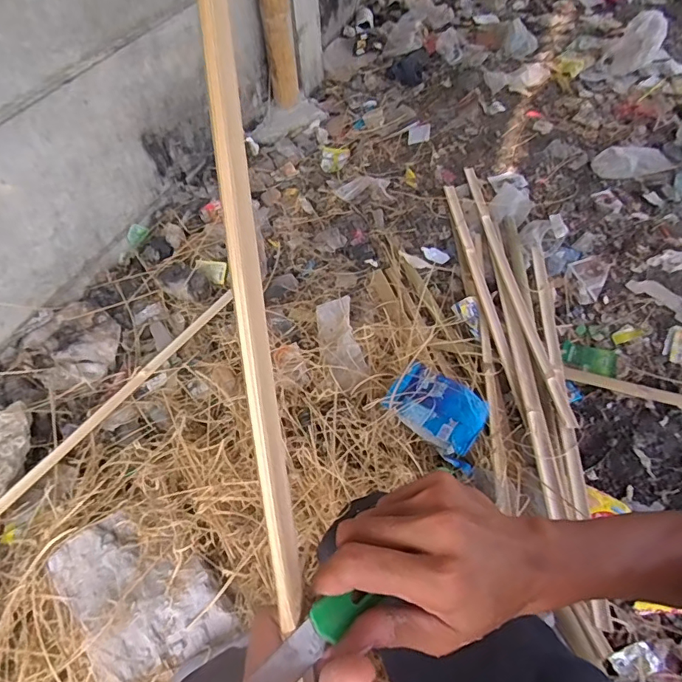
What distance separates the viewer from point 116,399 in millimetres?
1043

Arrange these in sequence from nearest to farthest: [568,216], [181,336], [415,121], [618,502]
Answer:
[618,502] → [181,336] → [568,216] → [415,121]

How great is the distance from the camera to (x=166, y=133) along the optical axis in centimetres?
135.1

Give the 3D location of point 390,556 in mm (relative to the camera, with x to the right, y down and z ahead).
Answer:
(25, 108, 248)

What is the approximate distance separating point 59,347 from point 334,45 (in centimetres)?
156.5

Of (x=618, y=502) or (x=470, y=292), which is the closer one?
(x=618, y=502)

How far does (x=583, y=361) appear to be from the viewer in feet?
3.515

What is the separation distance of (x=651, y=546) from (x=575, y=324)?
86.1cm

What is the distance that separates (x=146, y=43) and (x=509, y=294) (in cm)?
108.0

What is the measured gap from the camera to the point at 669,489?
90.7 cm

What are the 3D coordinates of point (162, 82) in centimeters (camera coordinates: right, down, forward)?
(-46.7, -67.8, 128.7)

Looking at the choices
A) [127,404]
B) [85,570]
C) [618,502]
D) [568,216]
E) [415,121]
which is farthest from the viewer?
[415,121]

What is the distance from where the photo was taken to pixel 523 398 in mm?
981

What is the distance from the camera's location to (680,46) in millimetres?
1666

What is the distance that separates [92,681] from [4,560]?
0.316 m

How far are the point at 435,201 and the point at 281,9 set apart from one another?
2.473 ft

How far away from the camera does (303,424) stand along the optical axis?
3.006ft

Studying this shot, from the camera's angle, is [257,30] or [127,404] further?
[257,30]

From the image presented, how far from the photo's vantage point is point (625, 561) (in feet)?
1.129

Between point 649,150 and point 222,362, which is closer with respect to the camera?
point 222,362

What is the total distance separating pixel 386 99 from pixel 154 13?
2.740ft

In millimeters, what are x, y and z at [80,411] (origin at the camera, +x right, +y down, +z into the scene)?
(-563, 152, 1063)

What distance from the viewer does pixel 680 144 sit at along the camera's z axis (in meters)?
1.390
